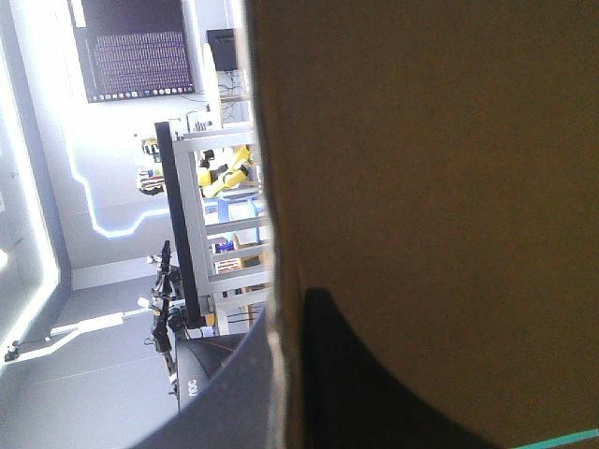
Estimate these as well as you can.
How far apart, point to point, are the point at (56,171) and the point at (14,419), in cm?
approx 231.3 cm

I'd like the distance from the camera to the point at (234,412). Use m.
0.067 m, roughly.

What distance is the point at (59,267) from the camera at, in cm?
Around 477.9 cm.

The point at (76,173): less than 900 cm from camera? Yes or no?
yes

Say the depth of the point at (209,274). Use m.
Maybe 1.964 m.

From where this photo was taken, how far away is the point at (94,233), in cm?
490.5 cm from the camera.

